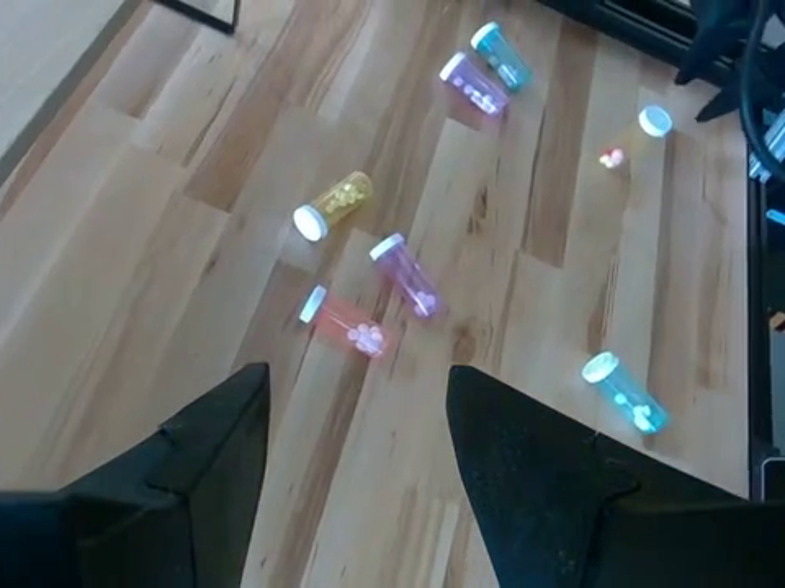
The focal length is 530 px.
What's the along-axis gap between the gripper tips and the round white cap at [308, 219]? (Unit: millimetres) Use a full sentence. The gripper's remaining advance to be level with the round white cap at [308, 219] is 281 millimetres.
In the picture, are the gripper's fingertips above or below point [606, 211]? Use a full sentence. The gripper's fingertips appear below point [606, 211] in the picture.
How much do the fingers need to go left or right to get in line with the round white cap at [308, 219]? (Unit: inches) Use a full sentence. I need to move sideways to line up with the round white cap at [308, 219], and the move is 0.8 inches to the left.
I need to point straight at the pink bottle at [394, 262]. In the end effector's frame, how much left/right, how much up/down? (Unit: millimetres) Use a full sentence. The sideways and vertical offset from the gripper's axis to the pink bottle at [394, 262] is 43 millimetres to the right and 52 millimetres down.
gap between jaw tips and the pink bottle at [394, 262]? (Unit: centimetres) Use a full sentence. The pink bottle at [394, 262] sits 28.4 centimetres from the gripper's fingertips.
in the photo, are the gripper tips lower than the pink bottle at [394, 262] Yes.
